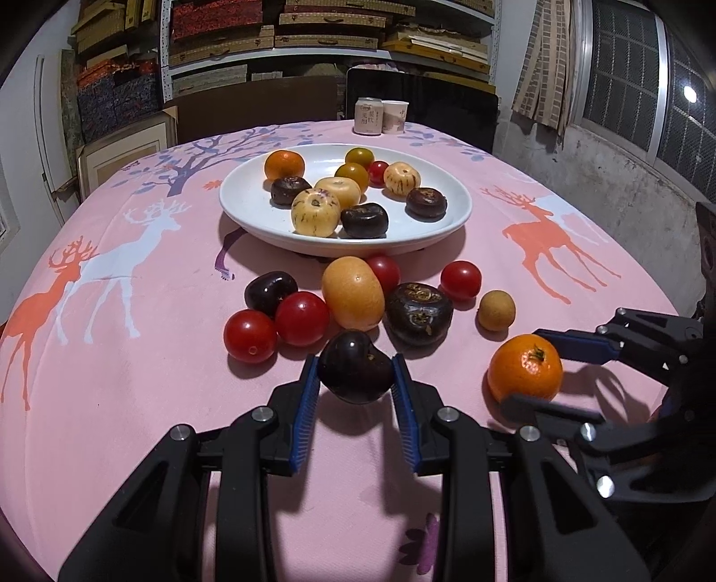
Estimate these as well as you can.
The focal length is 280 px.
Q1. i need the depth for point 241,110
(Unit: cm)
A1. 106.0 cm or so.

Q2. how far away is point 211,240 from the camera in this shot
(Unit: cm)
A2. Its depth is about 23.3 cm.

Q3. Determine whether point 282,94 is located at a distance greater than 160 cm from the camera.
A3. No.

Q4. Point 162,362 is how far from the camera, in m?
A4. Roughly 0.137 m from the viewpoint.

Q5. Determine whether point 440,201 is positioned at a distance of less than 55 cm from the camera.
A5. Yes.

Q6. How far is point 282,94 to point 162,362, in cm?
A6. It's about 142.5 cm.

